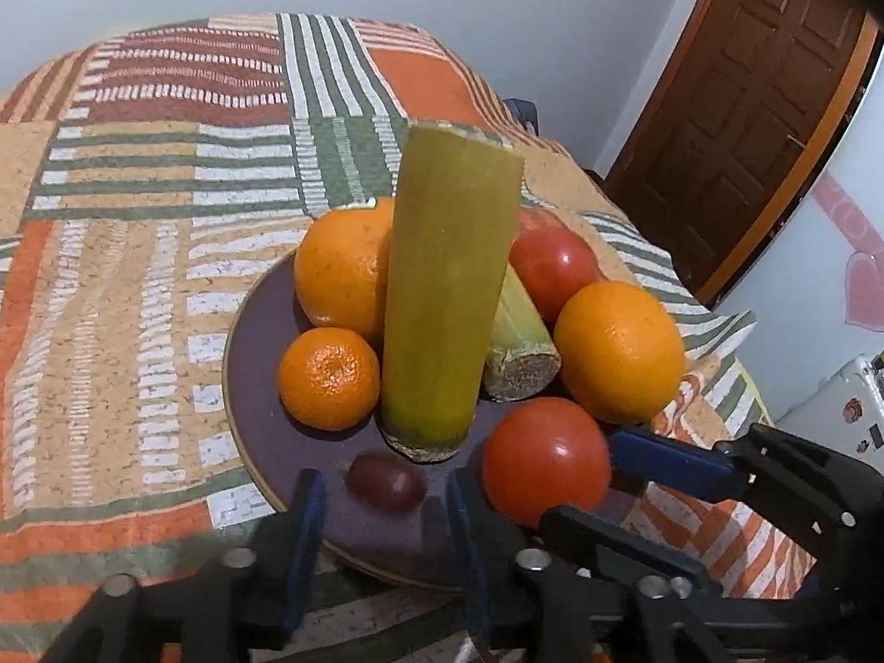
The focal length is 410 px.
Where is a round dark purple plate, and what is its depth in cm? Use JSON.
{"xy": [260, 374], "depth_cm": 15.3}
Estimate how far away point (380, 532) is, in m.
0.125
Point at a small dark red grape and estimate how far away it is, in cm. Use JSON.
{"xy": [386, 481], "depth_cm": 13.3}
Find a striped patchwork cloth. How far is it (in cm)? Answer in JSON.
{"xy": [53, 320], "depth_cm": 15.5}
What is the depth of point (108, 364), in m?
0.149
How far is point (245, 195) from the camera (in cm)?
25.6
